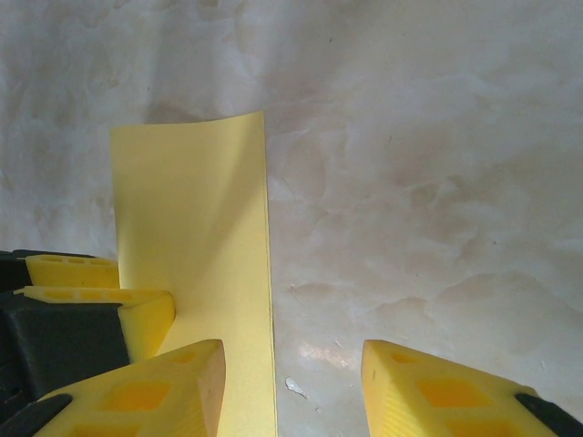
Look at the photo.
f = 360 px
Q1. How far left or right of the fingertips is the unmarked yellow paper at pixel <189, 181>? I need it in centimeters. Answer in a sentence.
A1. The lateral offset of the unmarked yellow paper from the gripper fingertips is 5.4 cm to the left.

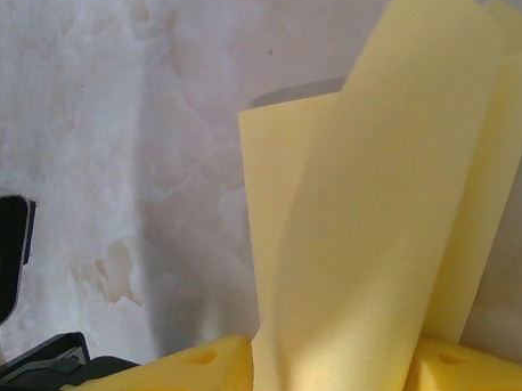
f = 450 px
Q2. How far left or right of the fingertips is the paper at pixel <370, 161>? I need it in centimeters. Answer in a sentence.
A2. The lateral offset of the paper at pixel <370, 161> from the gripper fingertips is 0.8 cm to the right.

